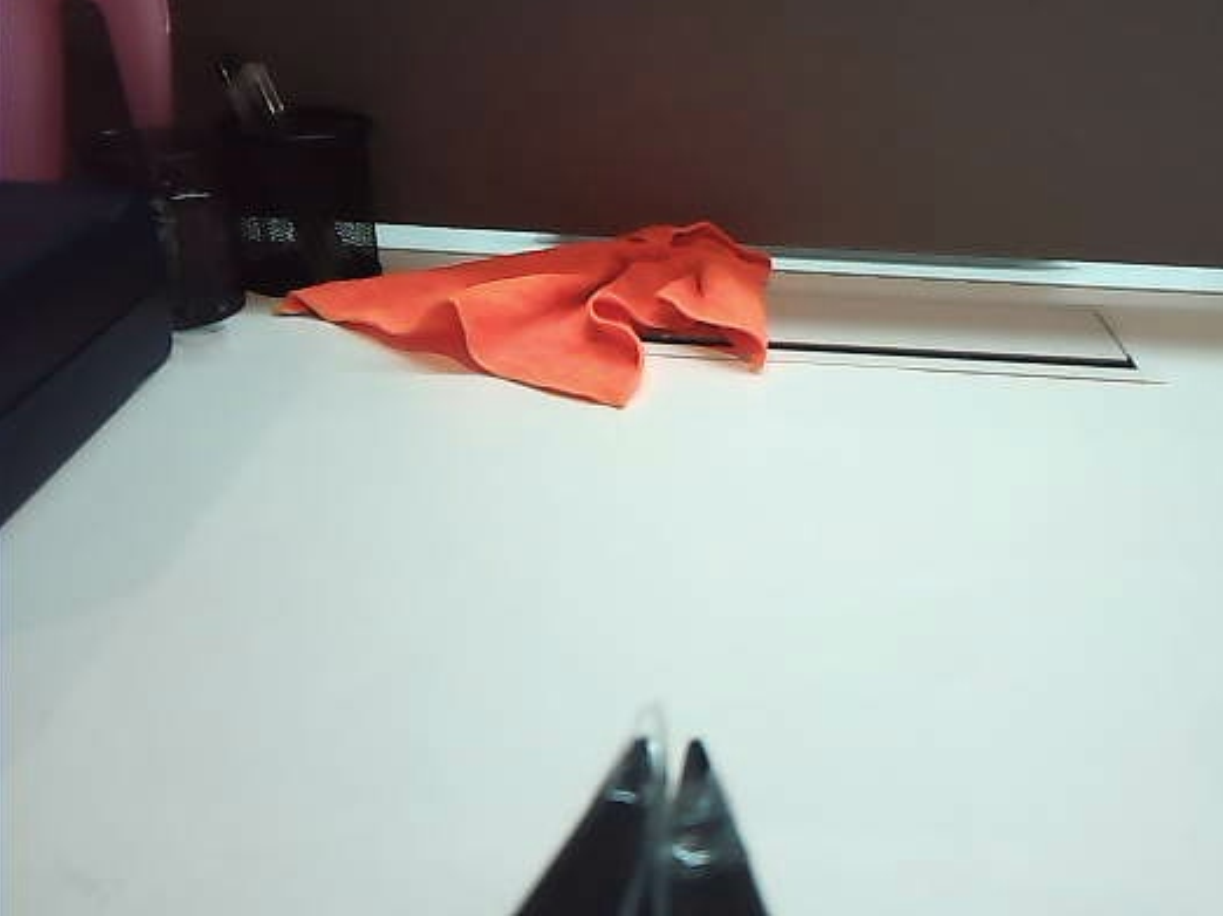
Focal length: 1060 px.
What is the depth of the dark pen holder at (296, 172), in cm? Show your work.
Real span ≈ 11.0 cm
Edges: (294, 108), (308, 283)
Span in pixels = √((308 − 294)² + (283 − 108)²) = 176 px
Depth = focal length × real span / span in pixels = 1060 × 11.0 / 176 = 66.2 cm
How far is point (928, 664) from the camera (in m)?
0.374
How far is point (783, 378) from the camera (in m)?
0.581
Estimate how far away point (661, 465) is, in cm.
49.2
